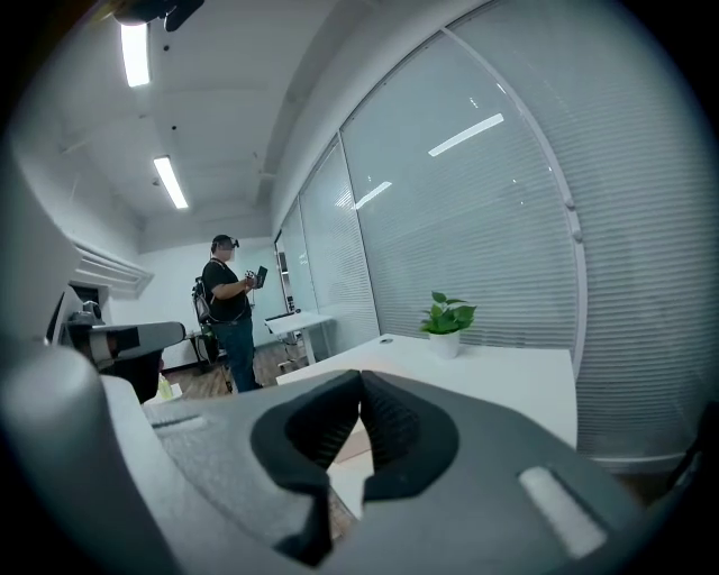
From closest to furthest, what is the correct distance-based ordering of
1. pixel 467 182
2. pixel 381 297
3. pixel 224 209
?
pixel 467 182 < pixel 381 297 < pixel 224 209

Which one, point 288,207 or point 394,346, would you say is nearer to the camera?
point 394,346

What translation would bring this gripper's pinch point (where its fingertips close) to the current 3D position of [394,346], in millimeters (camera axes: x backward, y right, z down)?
(-624, 159, 210)

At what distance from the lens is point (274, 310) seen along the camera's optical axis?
3.507 m

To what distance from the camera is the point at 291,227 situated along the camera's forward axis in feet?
7.907

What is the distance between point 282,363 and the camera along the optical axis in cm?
241.8

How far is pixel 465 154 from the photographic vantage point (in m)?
0.540

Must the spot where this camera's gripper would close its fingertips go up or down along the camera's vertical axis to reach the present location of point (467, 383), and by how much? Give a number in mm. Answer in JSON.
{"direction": "down", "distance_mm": 196}

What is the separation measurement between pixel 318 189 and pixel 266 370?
102.80 inches

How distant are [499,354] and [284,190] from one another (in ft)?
10.592

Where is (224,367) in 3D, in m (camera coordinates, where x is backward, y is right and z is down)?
(-2.385, -2.456, 1.436)

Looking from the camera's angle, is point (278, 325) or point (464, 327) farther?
point (278, 325)

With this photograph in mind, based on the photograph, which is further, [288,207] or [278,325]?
[288,207]

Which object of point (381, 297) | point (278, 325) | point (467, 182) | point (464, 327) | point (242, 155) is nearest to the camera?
point (464, 327)

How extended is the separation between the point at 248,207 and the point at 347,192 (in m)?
3.558

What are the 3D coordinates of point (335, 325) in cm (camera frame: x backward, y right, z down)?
(-176.2, -27.3, 39.6)

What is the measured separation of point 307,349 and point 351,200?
4.772ft

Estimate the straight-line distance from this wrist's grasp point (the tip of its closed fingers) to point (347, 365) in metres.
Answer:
0.583

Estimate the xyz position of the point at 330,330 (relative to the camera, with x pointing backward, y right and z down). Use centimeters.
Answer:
(-188.0, -34.4, 48.9)

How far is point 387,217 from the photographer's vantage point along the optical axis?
3.157ft

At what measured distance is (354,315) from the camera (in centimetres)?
142.8

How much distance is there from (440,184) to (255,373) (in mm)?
3100

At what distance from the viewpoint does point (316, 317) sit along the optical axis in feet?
6.159

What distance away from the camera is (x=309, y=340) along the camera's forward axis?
1.663 meters

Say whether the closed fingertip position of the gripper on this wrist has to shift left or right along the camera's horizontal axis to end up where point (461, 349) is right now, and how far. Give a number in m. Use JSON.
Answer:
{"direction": "right", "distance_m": 0.368}

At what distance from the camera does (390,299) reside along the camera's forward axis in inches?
41.90

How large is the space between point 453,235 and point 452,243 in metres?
0.035
